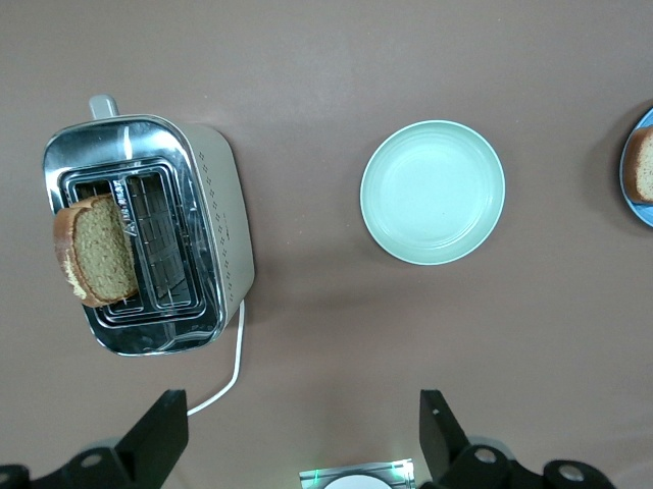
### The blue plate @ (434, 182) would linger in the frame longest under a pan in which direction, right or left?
right

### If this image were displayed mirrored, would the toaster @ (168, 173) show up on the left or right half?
right

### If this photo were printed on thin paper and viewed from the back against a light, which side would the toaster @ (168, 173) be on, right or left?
right

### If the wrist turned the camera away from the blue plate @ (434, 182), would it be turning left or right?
left

